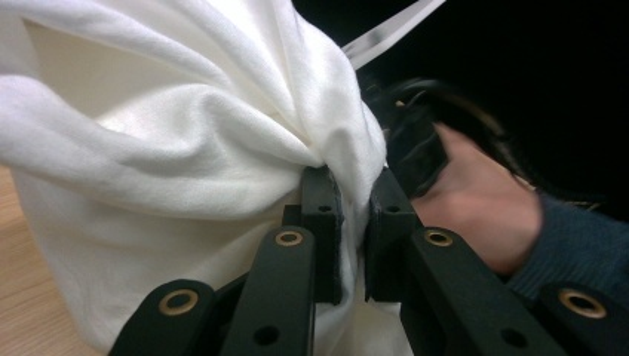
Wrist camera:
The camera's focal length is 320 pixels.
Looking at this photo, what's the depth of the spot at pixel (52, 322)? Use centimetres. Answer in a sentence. From the viewpoint of this photo, the spot at pixel (52, 322) is 18.3 centimetres away.
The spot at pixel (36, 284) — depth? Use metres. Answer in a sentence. The spot at pixel (36, 284) appears at a camera distance of 0.196 metres.
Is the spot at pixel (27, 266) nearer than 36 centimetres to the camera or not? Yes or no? yes
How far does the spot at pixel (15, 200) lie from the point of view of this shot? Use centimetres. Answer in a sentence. The distance between the lens and the spot at pixel (15, 200) is 23.2 centimetres.
